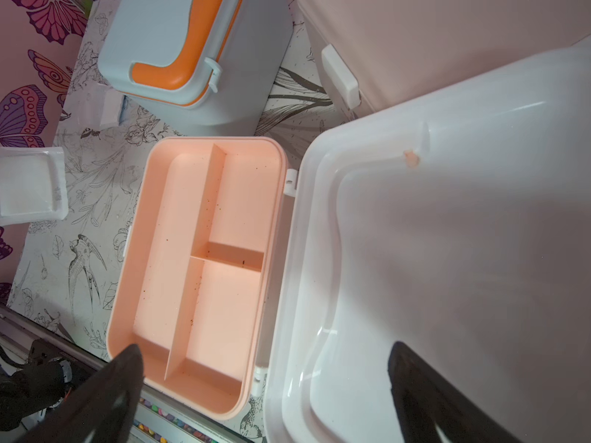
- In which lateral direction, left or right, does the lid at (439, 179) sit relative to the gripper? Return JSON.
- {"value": "right"}
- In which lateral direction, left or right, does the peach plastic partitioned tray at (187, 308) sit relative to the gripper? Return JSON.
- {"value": "left"}
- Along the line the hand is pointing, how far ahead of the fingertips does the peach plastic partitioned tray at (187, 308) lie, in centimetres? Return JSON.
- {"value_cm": 10.9}
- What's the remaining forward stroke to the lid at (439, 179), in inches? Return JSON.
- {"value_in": 3.2}
